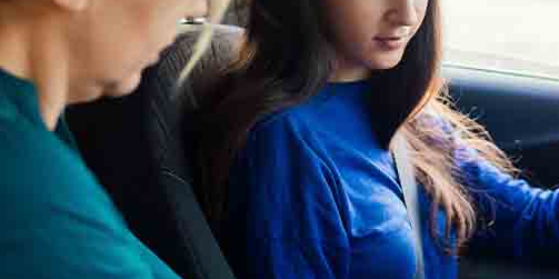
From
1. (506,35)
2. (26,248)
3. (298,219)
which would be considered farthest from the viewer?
(506,35)

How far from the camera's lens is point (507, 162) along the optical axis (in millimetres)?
2379

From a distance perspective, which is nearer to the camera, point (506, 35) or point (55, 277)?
point (55, 277)

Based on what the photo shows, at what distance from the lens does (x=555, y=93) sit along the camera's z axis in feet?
8.60

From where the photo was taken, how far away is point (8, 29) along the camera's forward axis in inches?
44.6

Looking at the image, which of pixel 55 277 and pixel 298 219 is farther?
pixel 298 219

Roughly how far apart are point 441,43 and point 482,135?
635 mm

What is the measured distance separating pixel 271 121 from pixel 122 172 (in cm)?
21

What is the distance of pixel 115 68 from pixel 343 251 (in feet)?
2.06

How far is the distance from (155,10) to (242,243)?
65 centimetres

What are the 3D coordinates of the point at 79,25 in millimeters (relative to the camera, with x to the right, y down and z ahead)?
(-174, -100, 1135)

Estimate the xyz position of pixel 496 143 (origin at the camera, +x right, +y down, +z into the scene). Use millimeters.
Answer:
(433, 9, 2560)

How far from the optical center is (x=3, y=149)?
106 cm

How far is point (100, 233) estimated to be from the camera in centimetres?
109

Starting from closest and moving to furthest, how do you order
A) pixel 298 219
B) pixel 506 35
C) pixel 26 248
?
1. pixel 26 248
2. pixel 298 219
3. pixel 506 35

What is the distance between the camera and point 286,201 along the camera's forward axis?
1700mm

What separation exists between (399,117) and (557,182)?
74cm

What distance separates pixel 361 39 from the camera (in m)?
1.77

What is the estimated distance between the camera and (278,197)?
170 centimetres

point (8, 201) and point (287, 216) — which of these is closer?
point (8, 201)

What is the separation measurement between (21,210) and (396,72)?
96 centimetres

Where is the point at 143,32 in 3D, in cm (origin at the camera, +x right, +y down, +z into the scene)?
(-12, -9, 115)

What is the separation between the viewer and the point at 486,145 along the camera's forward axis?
2.28 metres
